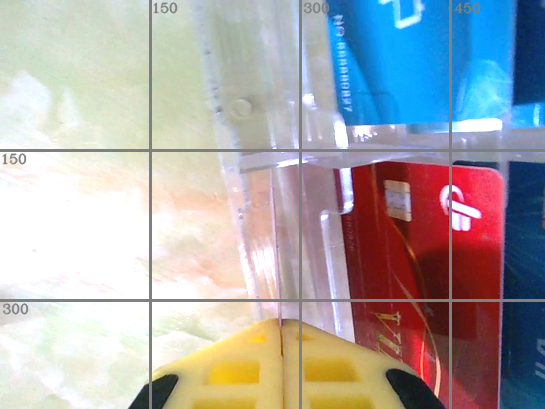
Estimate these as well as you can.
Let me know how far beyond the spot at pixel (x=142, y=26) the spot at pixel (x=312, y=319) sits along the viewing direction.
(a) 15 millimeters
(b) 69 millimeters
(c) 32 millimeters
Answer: (c) 32 millimeters
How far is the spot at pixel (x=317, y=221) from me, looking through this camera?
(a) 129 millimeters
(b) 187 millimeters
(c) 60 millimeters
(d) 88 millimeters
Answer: (a) 129 millimeters
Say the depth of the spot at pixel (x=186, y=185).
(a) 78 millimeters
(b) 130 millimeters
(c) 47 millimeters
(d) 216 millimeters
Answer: (b) 130 millimeters
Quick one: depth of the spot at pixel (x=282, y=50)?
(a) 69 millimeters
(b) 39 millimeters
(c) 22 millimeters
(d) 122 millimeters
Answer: (d) 122 millimeters
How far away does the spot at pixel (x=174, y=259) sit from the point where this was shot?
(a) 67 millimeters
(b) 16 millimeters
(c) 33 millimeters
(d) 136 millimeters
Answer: (d) 136 millimeters
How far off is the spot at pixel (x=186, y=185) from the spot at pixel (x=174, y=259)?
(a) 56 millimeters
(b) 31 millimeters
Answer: (b) 31 millimeters
